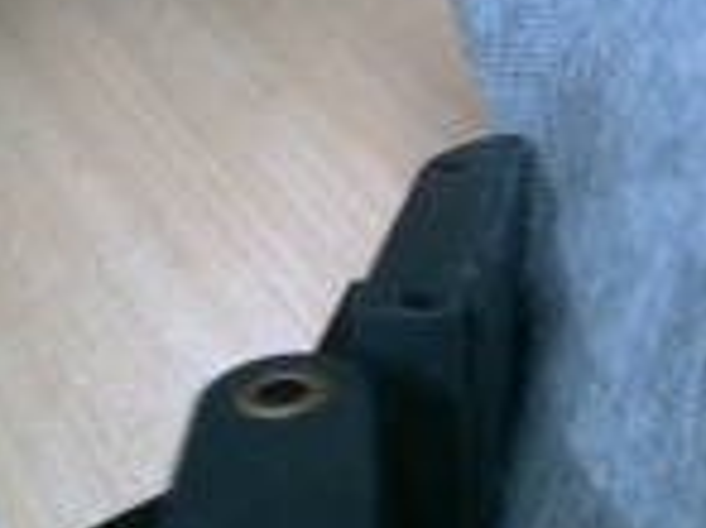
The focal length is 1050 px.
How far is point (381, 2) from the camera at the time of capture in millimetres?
155

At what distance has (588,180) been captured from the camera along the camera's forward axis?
8.1 centimetres

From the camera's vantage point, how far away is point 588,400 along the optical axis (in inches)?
3.08

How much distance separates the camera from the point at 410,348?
0.07m

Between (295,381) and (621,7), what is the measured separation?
3.9 cm

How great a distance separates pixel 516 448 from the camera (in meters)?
0.08

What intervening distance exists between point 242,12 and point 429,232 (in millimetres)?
95

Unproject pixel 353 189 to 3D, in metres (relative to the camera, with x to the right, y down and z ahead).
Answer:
(0.001, -0.010, 0.145)

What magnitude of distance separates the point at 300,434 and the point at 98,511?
0.270ft

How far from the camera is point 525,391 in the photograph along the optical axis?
84 millimetres

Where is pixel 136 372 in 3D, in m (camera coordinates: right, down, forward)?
(-0.027, 0.014, 0.149)

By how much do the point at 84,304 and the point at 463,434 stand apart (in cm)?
9.4

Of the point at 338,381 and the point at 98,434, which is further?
the point at 98,434

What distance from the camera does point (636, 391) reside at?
76 mm

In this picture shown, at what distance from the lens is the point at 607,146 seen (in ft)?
0.26

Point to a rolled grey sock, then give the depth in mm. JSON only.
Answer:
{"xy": [703, 165], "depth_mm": 75}

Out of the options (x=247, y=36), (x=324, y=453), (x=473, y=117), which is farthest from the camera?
(x=247, y=36)

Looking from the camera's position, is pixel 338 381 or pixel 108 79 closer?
pixel 338 381
